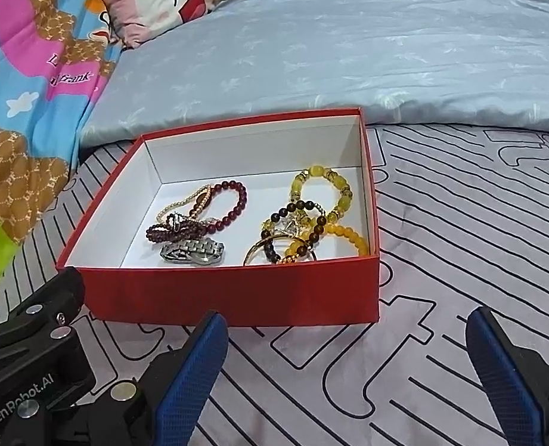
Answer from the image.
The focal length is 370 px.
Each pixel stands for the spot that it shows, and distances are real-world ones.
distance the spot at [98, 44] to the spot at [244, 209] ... 0.623 m.
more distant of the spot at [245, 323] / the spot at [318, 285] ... The spot at [245, 323].
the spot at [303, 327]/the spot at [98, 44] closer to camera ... The spot at [303, 327].
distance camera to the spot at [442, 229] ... 0.273 m.
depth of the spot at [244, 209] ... 0.341 m.
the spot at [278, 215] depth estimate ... 0.314 m.
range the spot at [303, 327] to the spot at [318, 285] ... 0.049 m.
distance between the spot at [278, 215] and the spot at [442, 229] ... 0.137 m.
